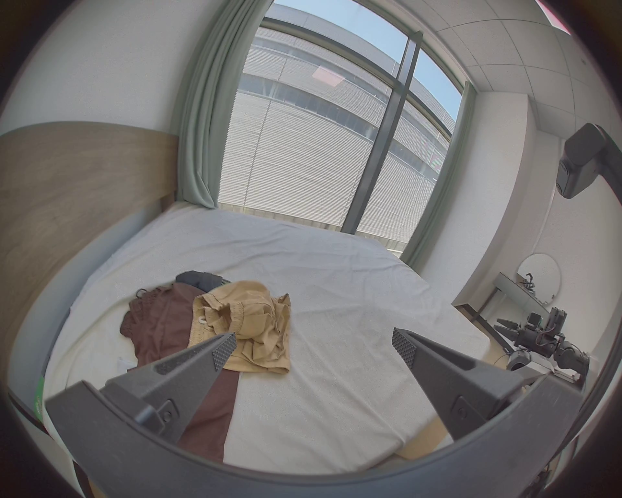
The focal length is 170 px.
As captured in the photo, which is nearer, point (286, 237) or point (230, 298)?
point (230, 298)

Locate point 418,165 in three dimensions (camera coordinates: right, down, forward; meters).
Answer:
(1.242, -0.965, 1.601)

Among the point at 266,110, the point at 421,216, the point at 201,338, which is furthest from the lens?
the point at 421,216

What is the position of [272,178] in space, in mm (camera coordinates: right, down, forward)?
(-318, -584, 1309)

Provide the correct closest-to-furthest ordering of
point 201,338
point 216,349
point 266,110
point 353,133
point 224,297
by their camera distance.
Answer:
1. point 216,349
2. point 201,338
3. point 224,297
4. point 266,110
5. point 353,133

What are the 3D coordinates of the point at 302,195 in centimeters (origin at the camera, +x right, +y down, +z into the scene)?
(-7.8, -48.7, 147.2)

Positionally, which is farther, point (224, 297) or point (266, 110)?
point (266, 110)

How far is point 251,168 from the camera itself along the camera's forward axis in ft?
3.979

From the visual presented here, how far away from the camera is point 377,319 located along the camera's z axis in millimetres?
636

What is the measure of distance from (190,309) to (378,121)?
78.79 inches

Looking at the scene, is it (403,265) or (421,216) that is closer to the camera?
(403,265)

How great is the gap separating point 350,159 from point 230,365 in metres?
1.704

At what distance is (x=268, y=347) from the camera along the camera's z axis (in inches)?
14.38

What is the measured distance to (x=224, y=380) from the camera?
27.4 centimetres

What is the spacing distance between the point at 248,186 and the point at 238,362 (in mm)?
1265

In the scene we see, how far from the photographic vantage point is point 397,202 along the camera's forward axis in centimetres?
174.1

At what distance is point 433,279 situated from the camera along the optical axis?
181.8cm

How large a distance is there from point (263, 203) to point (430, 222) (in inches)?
78.03

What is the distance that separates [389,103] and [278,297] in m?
1.987

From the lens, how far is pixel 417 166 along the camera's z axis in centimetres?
160.1

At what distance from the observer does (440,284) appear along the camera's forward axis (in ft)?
5.686

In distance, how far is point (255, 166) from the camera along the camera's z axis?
1.215 m

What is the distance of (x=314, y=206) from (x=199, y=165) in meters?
1.025
